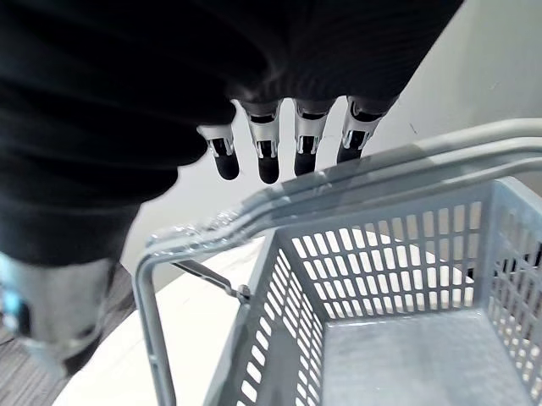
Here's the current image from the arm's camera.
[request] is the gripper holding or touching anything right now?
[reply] It doesn't appear to be holding anything.
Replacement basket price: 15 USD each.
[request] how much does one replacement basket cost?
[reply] 15 USD
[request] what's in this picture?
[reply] A black robotic hand with silver-jointed fingers is above an empty grey plastic basket, with a white surface below.
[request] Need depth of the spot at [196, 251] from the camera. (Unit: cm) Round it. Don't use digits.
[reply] Fourteen centimetres.
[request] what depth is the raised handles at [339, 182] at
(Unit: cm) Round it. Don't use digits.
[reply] Eleven centimetres.
